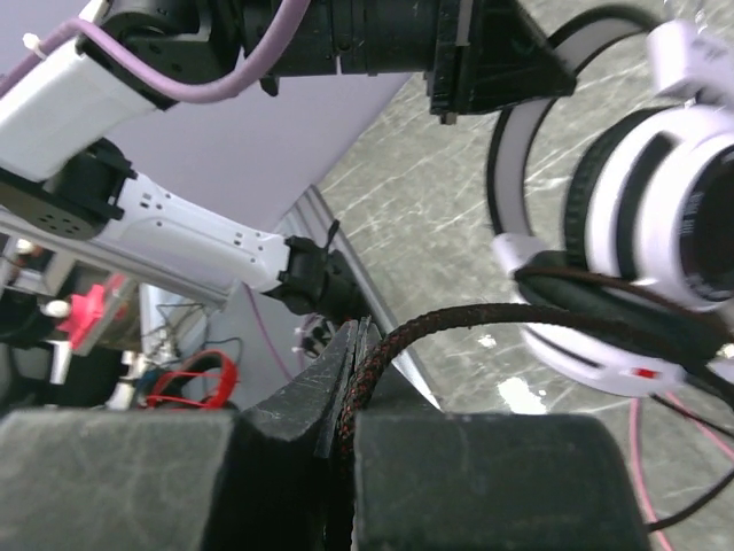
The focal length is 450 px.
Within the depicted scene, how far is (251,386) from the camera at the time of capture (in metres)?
0.76

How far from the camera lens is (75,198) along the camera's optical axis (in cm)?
40.9

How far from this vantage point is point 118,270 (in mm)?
784

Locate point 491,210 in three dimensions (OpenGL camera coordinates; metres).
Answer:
(0.082, 0.044, -0.320)

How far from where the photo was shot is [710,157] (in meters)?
0.17

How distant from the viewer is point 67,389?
2136 mm

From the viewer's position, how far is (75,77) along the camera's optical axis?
0.898 ft

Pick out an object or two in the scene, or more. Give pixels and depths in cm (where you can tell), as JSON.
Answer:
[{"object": "white ear cup", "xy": [642, 230], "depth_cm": 18.4}, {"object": "braided black cable", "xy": [459, 321]}]

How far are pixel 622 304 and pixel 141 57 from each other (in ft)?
0.91

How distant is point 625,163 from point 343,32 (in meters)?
0.16

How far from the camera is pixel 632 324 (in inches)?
7.59

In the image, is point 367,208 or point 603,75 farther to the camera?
point 367,208

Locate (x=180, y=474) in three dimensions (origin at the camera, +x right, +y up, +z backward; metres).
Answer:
(-0.014, -0.014, -0.031)

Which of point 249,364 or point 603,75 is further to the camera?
point 249,364

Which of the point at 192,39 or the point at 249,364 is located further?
the point at 249,364

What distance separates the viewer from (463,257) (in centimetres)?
57.8

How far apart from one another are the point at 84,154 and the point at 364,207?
415 millimetres

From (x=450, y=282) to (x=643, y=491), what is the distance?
11.66 inches
